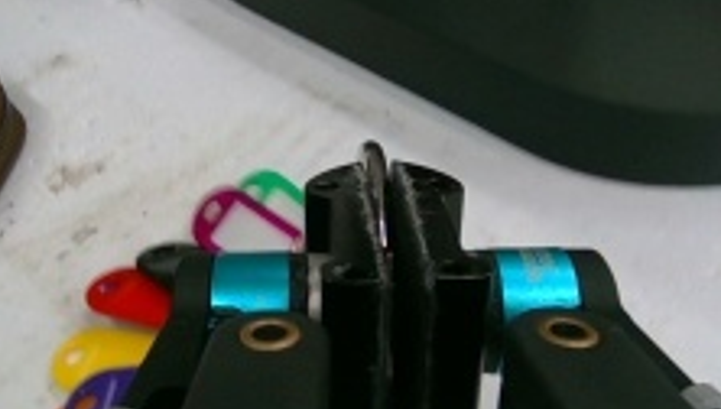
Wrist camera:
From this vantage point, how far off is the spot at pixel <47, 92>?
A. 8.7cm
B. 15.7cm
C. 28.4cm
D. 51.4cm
C.
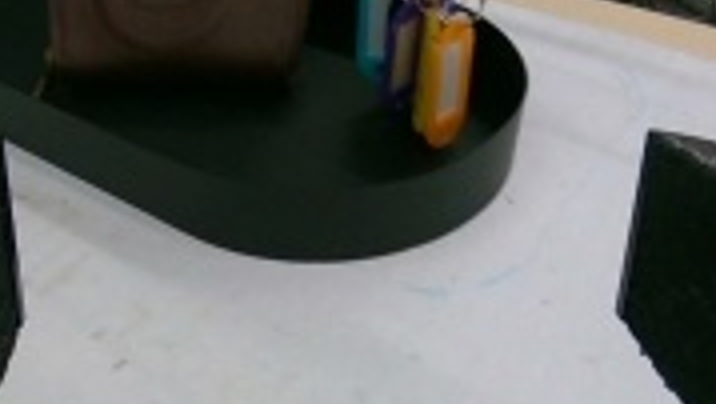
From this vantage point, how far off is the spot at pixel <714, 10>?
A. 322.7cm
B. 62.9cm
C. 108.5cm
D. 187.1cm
D.
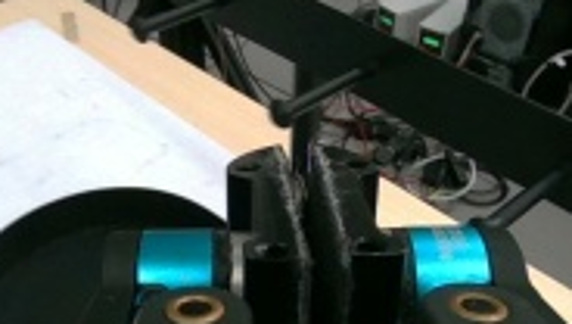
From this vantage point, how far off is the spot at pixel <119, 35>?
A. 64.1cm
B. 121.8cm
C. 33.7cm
A.
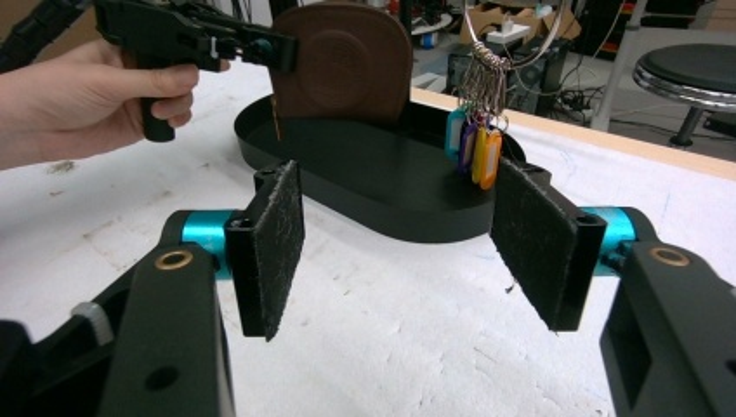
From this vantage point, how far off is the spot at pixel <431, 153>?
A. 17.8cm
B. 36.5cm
B.
